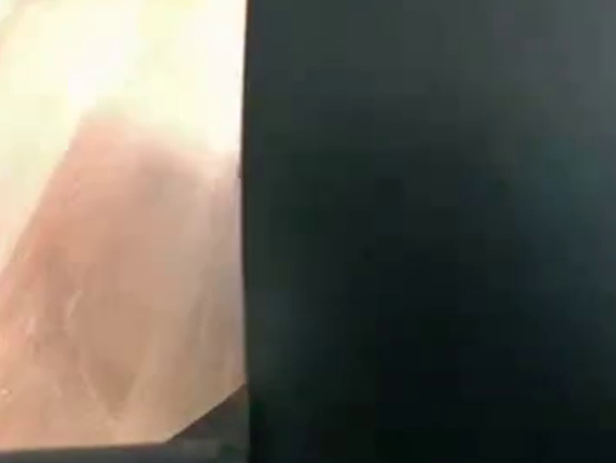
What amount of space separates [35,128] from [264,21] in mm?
147

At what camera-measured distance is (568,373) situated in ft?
0.18

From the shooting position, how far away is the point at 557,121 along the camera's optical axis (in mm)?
55

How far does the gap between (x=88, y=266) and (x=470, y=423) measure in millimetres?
148

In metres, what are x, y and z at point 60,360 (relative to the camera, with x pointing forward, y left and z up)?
(0.166, 0.066, -0.035)

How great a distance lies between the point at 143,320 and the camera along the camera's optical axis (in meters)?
0.18

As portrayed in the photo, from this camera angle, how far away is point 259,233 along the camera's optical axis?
6.2 centimetres

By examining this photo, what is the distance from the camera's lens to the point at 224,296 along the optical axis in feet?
0.66

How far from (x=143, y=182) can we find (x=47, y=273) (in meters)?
0.04

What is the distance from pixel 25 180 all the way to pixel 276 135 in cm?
14.1

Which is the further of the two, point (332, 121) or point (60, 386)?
point (60, 386)

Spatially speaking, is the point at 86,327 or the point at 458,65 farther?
the point at 86,327

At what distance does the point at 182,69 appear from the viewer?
229mm

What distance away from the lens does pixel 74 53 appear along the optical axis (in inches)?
8.09

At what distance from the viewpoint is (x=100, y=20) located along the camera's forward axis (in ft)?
0.71

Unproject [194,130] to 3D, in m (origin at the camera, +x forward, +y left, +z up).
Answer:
(0.222, 0.041, 0.037)

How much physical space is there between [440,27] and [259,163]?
24 mm

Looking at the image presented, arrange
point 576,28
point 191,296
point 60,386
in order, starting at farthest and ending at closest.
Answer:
point 191,296 > point 60,386 > point 576,28

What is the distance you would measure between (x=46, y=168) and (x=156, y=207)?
0.03 metres

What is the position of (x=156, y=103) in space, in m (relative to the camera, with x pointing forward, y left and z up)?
(0.216, 0.053, 0.045)

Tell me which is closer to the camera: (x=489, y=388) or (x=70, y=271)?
(x=489, y=388)

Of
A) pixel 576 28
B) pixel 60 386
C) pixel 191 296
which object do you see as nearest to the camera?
pixel 576 28

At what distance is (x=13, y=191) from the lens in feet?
0.58
